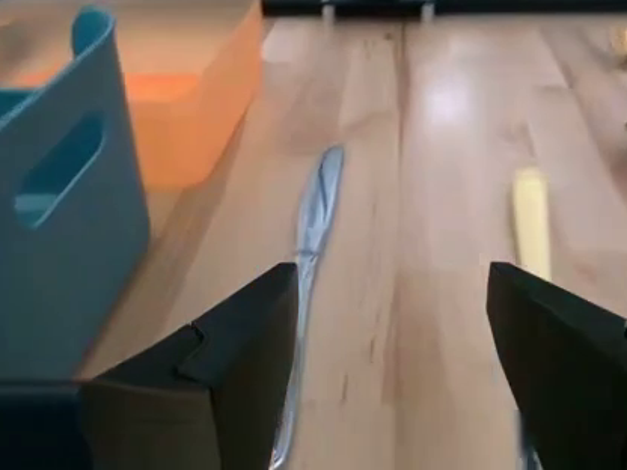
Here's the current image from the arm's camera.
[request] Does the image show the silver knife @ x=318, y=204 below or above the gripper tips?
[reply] Above
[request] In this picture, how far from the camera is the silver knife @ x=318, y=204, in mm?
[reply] 297 millimetres
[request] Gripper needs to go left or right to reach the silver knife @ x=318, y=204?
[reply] Left
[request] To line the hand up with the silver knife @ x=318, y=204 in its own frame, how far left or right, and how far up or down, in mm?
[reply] 30 millimetres left, then 46 millimetres down
